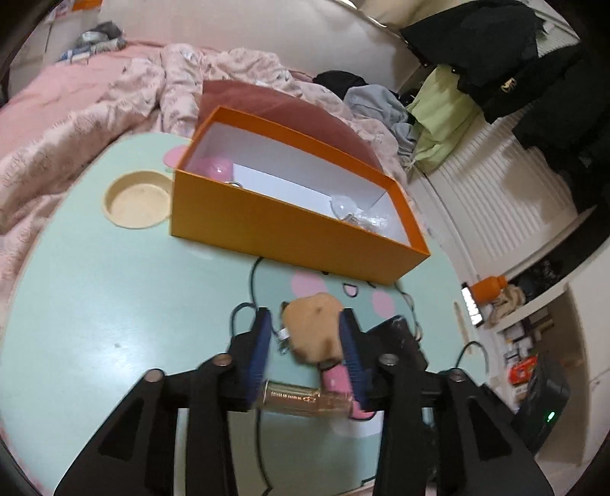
depth of the spot at pixel 367,429
Tell me briefly.
Close to 14.8 centimetres.
Has the spot at pixel 129,355 got more than 25 centimetres of space between it and the camera?
No.
which one closer to camera, the spot at pixel 285,393 or the spot at pixel 416,271? Tell me briefly.
Looks like the spot at pixel 285,393.
need distance the spot at pixel 361,282 to the spot at pixel 396,174
Tell me briefly.
Straight line: 68.5 centimetres.
Need to know the nearer one: the spot at pixel 396,174 or the spot at pixel 278,269. Answer in a sentence.
That would be the spot at pixel 278,269.
Let me know the depth of the spot at pixel 361,282. Tell me briefly.
Roughly 24.1 centimetres from the viewpoint.
